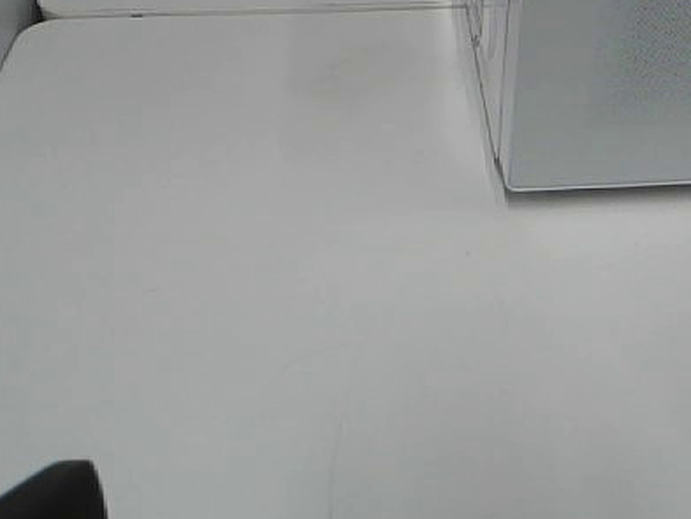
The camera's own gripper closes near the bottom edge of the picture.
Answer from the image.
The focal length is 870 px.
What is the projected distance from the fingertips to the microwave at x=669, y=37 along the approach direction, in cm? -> 37.9 centimetres
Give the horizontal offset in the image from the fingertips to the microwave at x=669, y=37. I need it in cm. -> 12.4 centimetres to the right
